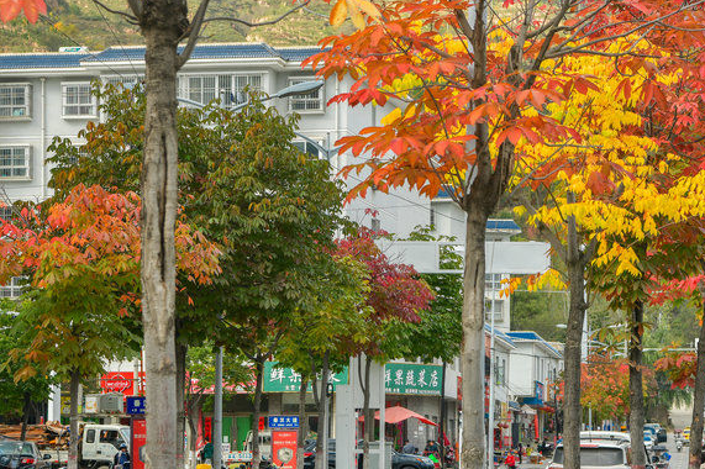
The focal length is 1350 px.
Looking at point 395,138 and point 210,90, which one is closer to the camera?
point 395,138

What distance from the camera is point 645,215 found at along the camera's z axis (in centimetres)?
1465

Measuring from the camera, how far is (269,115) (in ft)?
83.5

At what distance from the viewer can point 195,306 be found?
24.3 m

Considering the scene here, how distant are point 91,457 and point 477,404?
4312cm

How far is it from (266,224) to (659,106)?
1104cm

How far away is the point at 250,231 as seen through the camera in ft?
78.6

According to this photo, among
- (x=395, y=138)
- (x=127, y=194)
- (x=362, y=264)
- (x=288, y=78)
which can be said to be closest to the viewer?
(x=395, y=138)

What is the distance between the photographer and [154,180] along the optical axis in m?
7.06

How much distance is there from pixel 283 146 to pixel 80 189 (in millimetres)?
4871

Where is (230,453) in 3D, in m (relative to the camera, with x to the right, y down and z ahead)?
(-4.94, 8.88, 55.11)

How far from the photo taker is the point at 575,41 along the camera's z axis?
11.0 m

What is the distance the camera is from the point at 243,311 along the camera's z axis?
2531 centimetres

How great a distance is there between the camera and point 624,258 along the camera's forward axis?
14.8 meters

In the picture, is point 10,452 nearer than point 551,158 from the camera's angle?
No

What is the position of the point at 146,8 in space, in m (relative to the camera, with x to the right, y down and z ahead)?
(-1.08, -1.19, 7.15)

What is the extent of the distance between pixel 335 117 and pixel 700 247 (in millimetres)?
53611

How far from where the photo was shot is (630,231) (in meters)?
15.0

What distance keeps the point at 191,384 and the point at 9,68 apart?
23746mm

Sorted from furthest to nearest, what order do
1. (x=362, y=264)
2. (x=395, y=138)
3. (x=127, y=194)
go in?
(x=362, y=264) > (x=127, y=194) > (x=395, y=138)

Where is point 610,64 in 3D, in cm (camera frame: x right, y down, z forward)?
(267, -176, 1383)

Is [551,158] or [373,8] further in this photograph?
[551,158]

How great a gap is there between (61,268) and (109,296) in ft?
3.63
